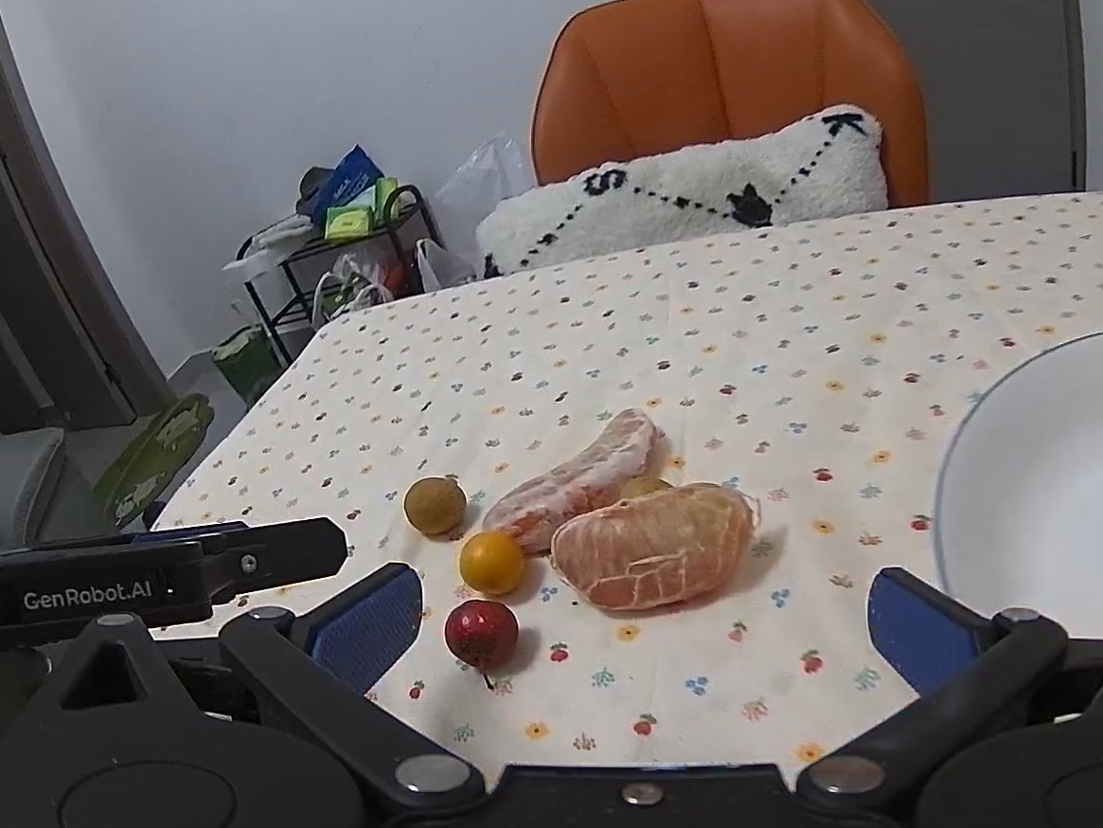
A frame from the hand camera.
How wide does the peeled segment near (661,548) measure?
0.038m
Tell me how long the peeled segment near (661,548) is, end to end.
0.071m
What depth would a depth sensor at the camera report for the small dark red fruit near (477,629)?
0.229m
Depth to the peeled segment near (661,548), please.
0.236m
